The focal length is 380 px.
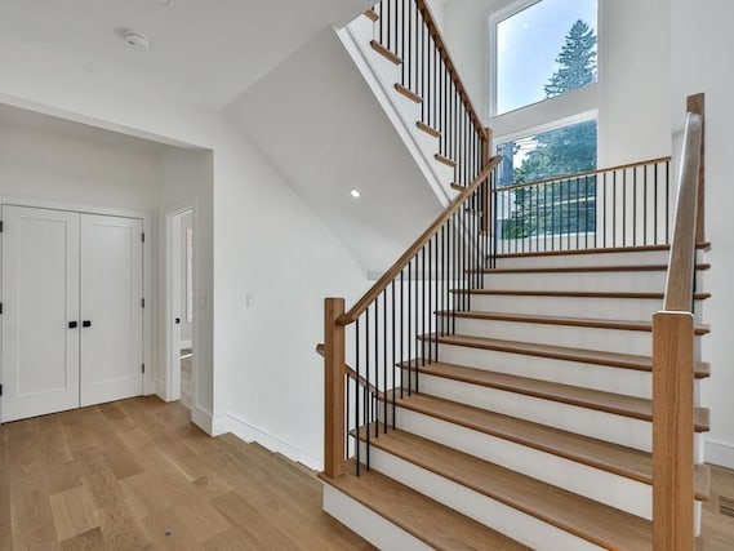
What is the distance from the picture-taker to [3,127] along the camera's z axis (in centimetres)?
329

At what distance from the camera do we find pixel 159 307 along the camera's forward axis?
4.13 meters

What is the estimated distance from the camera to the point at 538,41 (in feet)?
16.8

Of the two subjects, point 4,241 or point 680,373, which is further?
point 4,241

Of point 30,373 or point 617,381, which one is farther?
point 30,373

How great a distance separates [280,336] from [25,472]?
2121mm

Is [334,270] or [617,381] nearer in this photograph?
[617,381]

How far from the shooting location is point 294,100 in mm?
2925

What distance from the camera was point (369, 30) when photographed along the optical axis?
259cm

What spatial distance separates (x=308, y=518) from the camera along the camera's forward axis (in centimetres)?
214

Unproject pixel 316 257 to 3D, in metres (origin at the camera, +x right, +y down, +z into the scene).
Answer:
(-0.56, -0.20, 4.19)

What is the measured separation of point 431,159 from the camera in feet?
9.92

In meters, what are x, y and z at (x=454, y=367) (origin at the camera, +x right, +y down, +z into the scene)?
(0.61, 0.64, 2.71)

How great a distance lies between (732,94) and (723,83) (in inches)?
4.6

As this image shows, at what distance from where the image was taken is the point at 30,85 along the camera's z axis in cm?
242

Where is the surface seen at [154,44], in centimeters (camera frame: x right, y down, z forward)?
(-139, -151, 243)

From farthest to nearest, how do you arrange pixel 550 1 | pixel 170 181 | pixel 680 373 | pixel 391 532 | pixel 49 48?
pixel 550 1 > pixel 170 181 > pixel 49 48 > pixel 391 532 > pixel 680 373

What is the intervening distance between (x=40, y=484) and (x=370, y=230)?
10.6 feet

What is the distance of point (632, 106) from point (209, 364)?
512cm

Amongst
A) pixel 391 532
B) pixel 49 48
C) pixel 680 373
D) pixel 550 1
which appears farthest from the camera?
pixel 550 1

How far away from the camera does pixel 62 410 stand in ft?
11.9

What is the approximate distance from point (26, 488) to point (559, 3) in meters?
7.14

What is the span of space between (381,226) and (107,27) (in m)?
2.54
